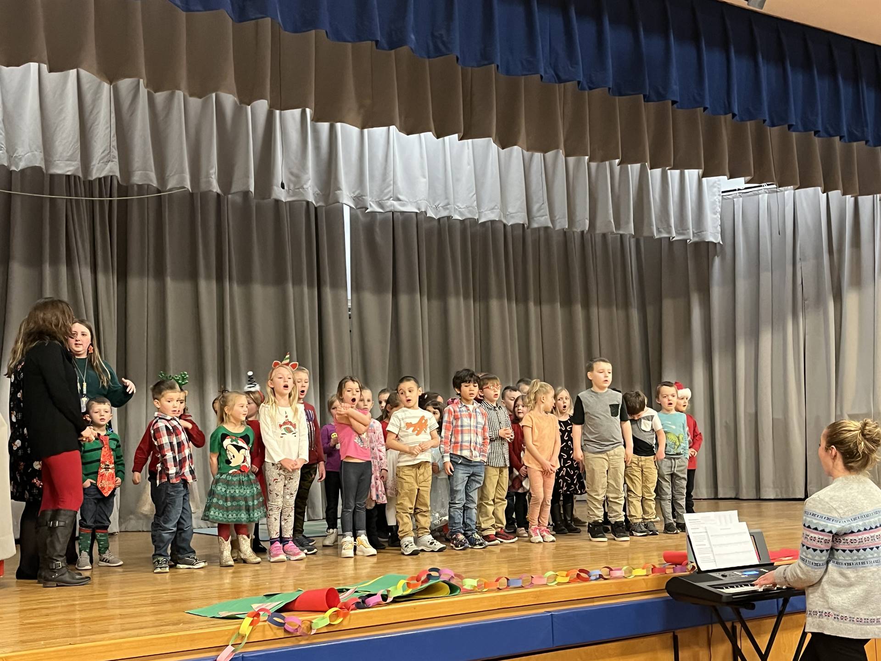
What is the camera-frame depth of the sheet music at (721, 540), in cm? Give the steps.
Opposite edges: (690, 543), (750, 535)
Actual size across the line of sight ≈ 26.5 cm
Size in the image = √((750 - 690)² + (543 - 535)²) = 61 px
Focal length ≈ 890 px
Distance from the camera = focal length · actual size / size in the image = 890 · 26.5 / 61 = 386.6 cm
